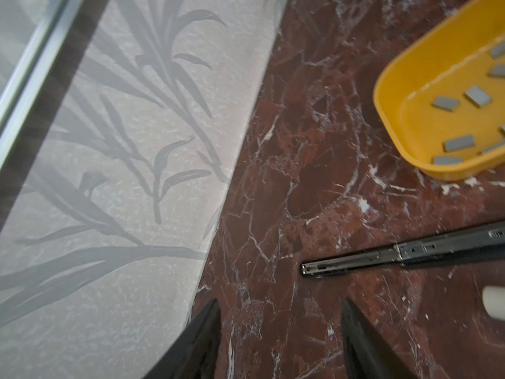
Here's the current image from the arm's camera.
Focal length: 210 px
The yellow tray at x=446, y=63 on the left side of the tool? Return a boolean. false
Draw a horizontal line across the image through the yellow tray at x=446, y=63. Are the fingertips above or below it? below
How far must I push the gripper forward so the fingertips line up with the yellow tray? 260 mm
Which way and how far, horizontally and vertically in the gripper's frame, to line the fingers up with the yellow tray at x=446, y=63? right by 226 mm, then up by 100 mm
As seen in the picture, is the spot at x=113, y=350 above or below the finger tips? below
